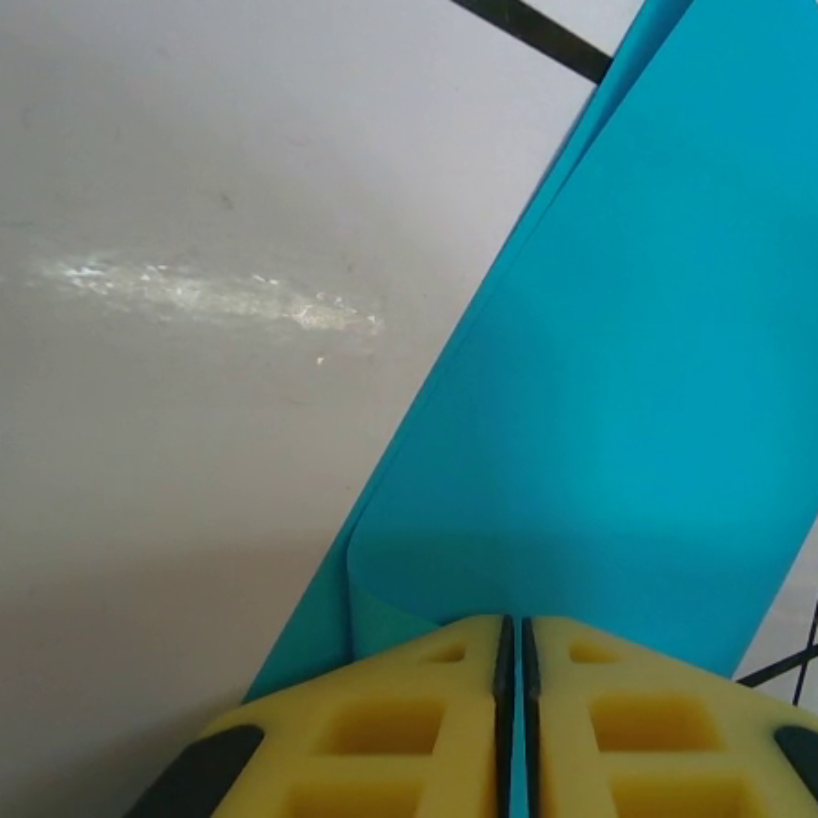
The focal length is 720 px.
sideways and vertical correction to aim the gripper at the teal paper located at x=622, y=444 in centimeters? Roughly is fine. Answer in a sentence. The gripper is lined up with the teal paper located at x=622, y=444 once it moves 2 cm to the right and 2 cm up.
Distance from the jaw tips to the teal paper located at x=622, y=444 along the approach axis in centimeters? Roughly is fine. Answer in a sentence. Along where the gripper points, the separation between its tips and the teal paper located at x=622, y=444 is 2 cm.
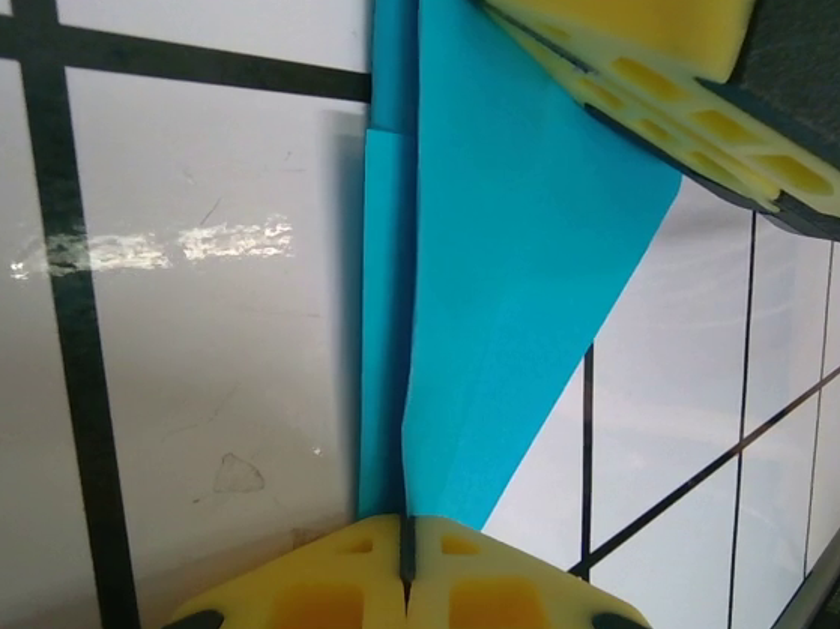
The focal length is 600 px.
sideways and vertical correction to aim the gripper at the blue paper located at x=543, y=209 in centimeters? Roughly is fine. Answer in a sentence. The gripper is lined up with the blue paper located at x=543, y=209 once it moves 3 cm to the right and 4 cm up.
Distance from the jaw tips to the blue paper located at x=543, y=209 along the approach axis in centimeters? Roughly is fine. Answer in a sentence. Along where the gripper points, the separation between its tips and the blue paper located at x=543, y=209 is 4 cm.
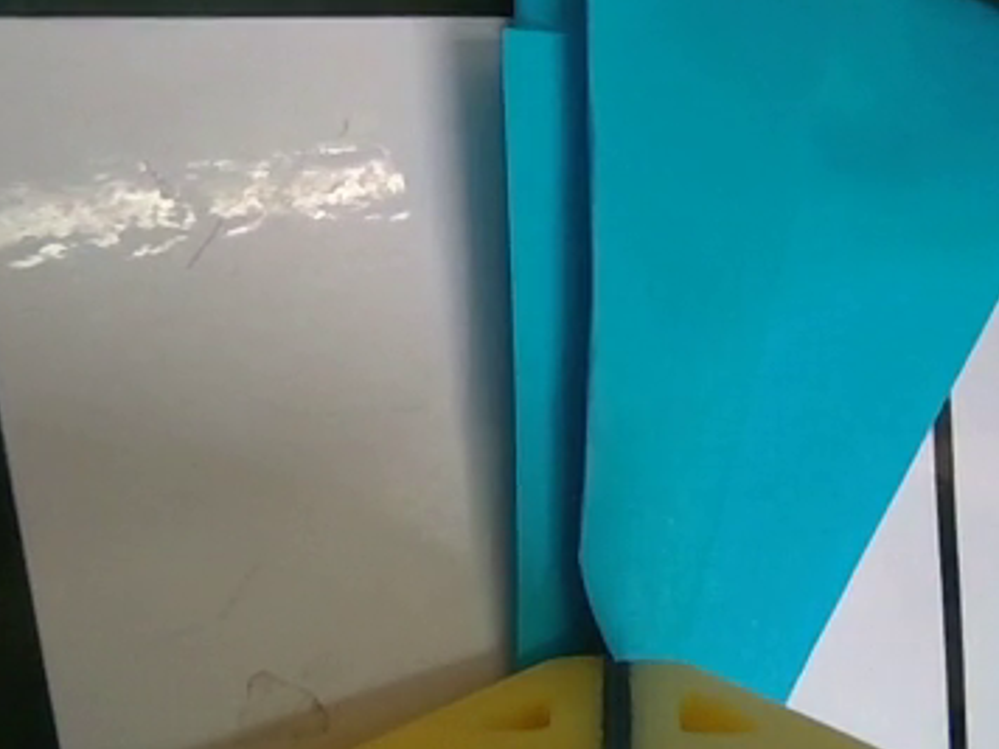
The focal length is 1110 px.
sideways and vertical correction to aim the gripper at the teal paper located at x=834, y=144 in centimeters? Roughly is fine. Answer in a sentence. The gripper is lined up with the teal paper located at x=834, y=144 once it moves 2 cm to the right and 4 cm up.
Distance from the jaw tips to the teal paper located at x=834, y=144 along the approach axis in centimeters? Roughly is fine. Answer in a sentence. Along where the gripper points, the separation between its tips and the teal paper located at x=834, y=144 is 4 cm.
